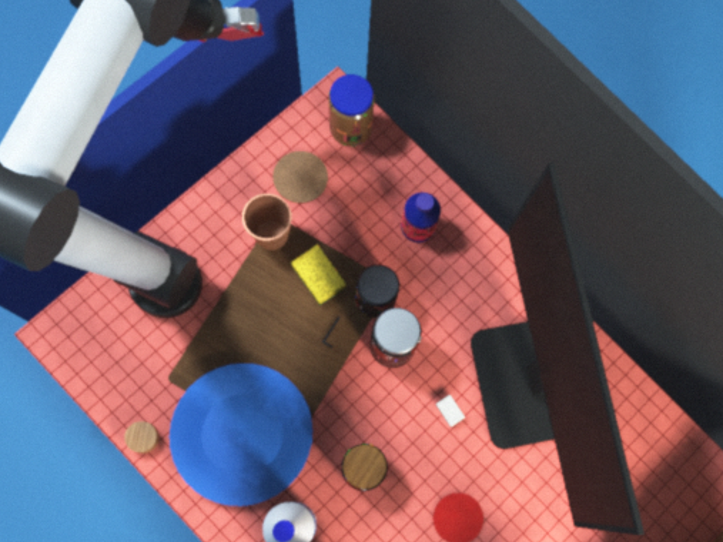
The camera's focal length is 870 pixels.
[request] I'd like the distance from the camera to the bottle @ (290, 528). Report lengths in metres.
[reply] about 1.20 meters
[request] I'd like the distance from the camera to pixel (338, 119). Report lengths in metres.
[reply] about 1.56 meters
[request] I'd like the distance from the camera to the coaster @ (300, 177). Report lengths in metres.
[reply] about 1.64 meters
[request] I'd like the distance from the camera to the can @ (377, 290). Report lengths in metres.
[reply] about 1.48 meters
